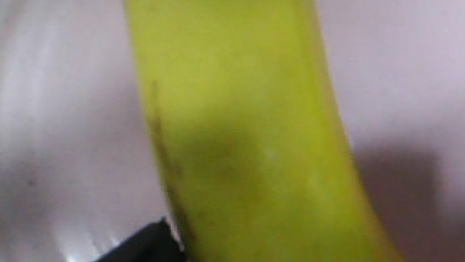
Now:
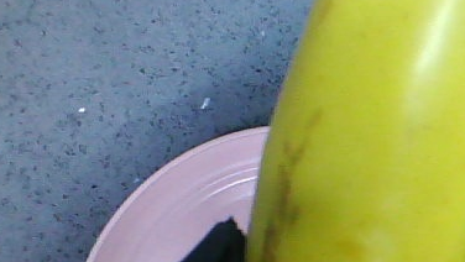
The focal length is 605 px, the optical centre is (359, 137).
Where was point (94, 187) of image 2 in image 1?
out of view
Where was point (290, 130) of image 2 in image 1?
moved
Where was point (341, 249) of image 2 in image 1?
moved
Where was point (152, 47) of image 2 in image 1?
out of view
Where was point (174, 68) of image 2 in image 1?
out of view
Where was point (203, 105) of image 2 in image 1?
out of view
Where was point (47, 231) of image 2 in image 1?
out of view
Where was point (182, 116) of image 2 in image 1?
out of view
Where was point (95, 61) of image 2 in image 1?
out of view
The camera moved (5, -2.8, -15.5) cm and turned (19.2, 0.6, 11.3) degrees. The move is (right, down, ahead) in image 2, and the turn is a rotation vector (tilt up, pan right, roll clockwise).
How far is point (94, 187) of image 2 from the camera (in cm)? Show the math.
In image 1: out of view, so can't triangulate
Depth ≈ 30.6 cm
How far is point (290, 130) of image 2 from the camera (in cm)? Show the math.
In image 1: it moved, so can't triangulate
Depth ≈ 9.3 cm
